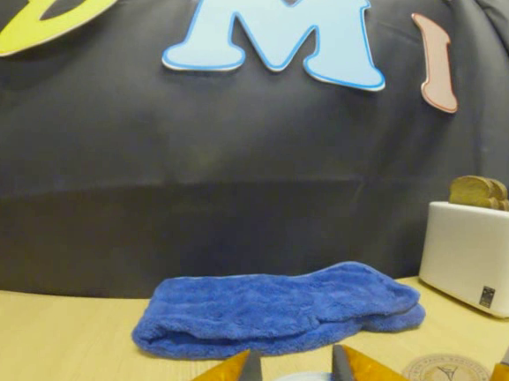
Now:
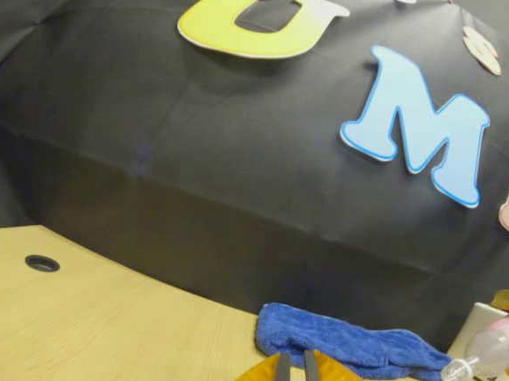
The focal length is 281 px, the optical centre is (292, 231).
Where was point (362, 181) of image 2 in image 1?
[210, 102]
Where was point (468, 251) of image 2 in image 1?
[398, 143]
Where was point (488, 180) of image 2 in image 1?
[389, 58]
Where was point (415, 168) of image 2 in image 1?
[277, 64]
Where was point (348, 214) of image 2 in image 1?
[205, 146]
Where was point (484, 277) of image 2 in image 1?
[434, 169]
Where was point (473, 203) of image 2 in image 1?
[377, 85]
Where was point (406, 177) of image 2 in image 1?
[269, 78]
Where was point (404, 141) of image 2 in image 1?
[253, 42]
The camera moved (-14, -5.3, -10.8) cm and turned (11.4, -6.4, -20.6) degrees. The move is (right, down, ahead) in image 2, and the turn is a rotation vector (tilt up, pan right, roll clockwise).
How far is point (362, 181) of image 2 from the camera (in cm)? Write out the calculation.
In image 1: (210, 102)
Lens distortion: too large to triangulate
Estimated depth ≈ 50.7 cm
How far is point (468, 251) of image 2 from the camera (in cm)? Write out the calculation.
In image 1: (398, 143)
Lens distortion: too large to triangulate
Estimated depth ≈ 56.5 cm
